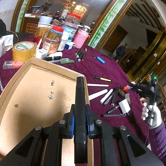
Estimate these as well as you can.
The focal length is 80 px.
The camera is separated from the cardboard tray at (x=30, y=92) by 17.3 cm.
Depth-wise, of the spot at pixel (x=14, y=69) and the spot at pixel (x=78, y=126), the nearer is the spot at pixel (x=78, y=126).
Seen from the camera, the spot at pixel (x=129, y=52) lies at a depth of 292.1 cm.
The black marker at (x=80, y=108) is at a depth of 9.5 cm.
